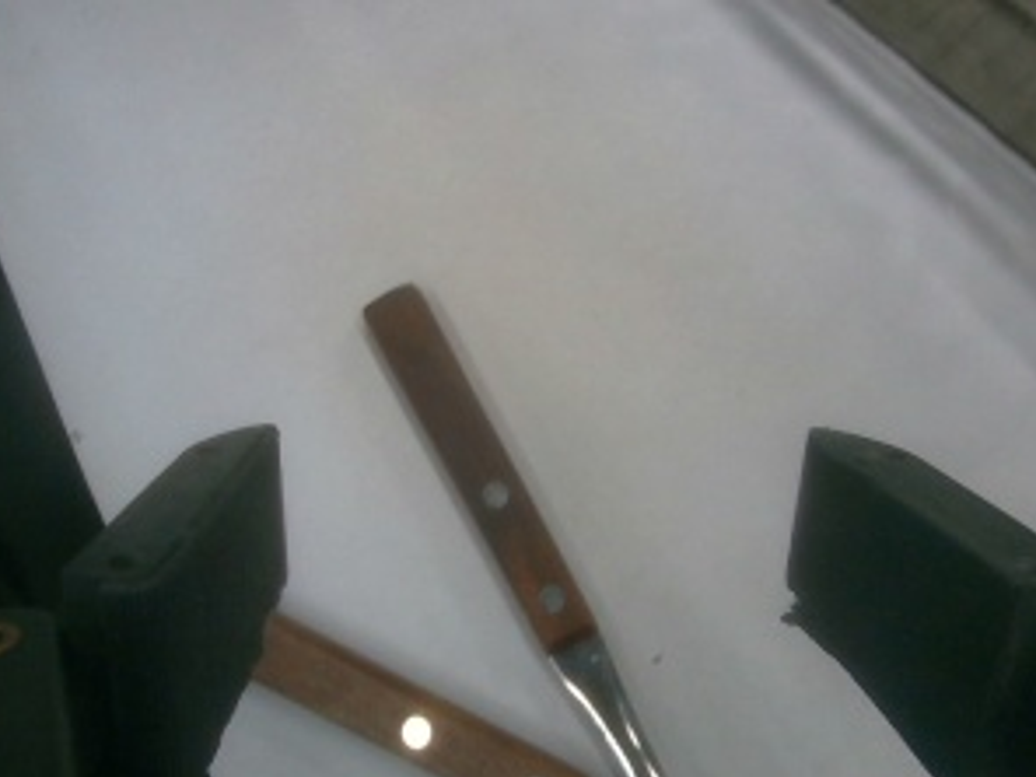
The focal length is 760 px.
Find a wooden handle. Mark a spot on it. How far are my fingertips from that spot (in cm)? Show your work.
Where the fingertips would meet: pixel (527, 478), depth ~ 11.2 cm
Wooden handle: pixel (400, 316), depth ~ 19.6 cm
Ahead = object depth - fingertip depth = 19.6 - 11.2 = 8.4 cm
Right of the fingertips ~ -2.6 cm
Down from the fingertips ~ -3.6 cm
Straight-line distance = sqrt(ahead**2 + right**2 + down**2) = sqrt(8.4**2 + (-2.6)**2 + (-3.6)**2) = 9.5 cm
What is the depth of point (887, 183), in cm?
20.4
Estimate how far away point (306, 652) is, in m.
0.173
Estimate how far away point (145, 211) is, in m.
0.225
